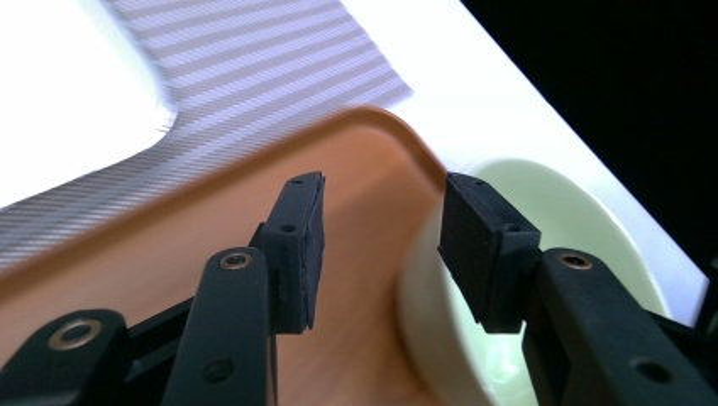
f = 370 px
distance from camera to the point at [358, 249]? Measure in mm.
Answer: It's 182 mm away.
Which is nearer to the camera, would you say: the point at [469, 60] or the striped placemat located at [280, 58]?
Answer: The striped placemat located at [280, 58].
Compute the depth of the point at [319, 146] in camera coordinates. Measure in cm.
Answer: It's roughly 19.6 cm from the lens.
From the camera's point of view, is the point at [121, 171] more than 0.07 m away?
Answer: yes
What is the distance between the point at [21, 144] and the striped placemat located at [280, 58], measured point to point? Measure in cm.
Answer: About 12.6 cm, straight-line.
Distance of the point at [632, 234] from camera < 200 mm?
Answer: no
